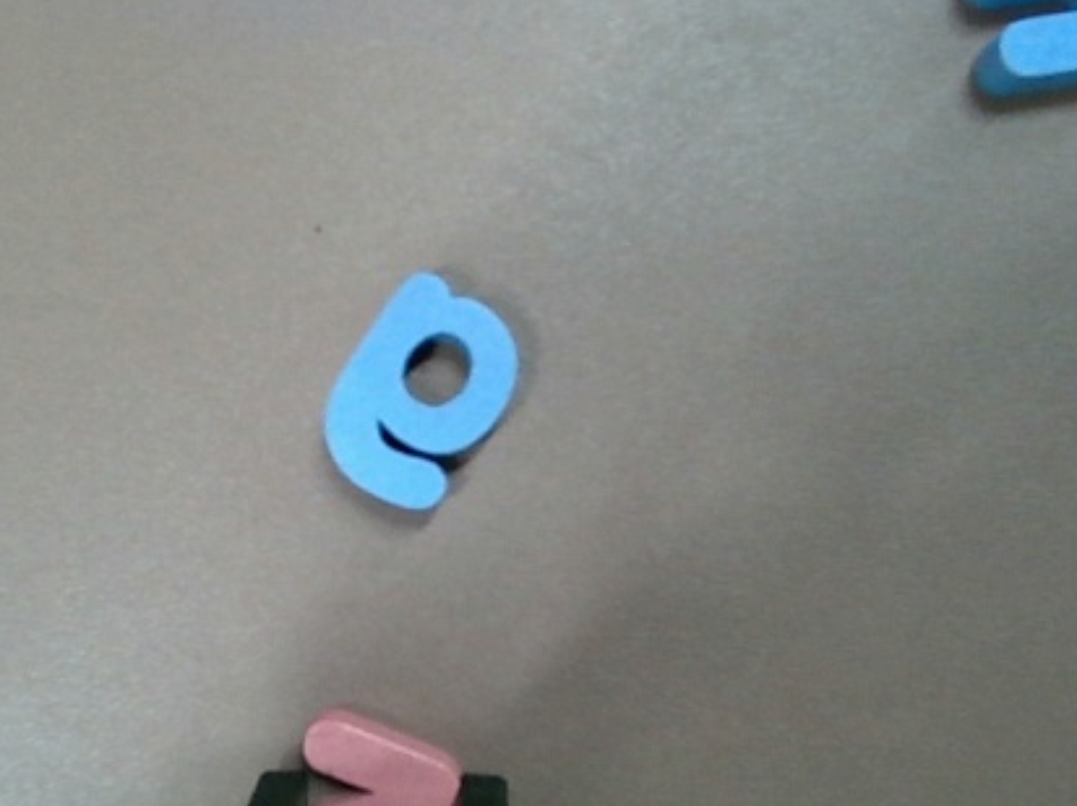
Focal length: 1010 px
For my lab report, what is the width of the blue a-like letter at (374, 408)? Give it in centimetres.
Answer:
2.3 cm
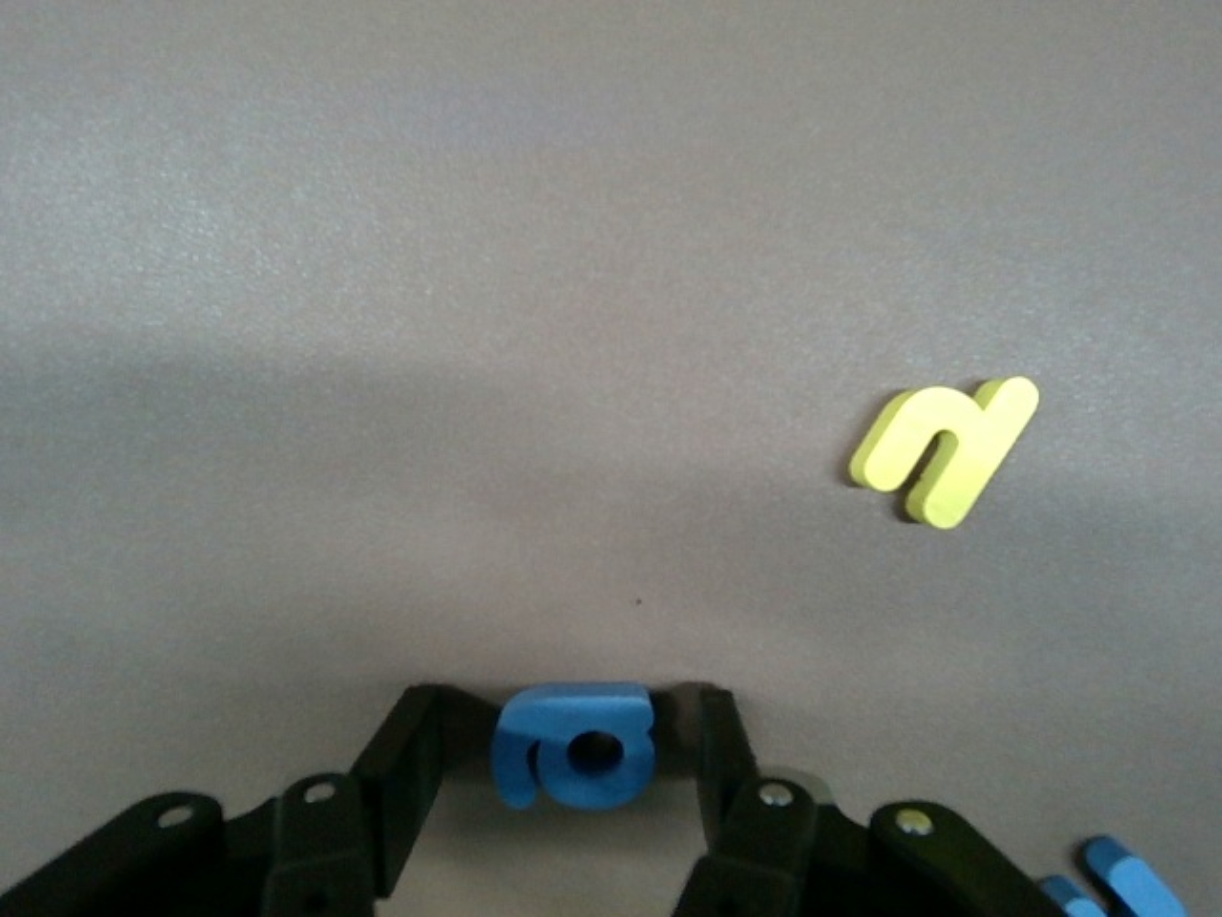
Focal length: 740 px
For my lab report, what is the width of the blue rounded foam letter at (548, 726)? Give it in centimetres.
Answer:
3.2 cm
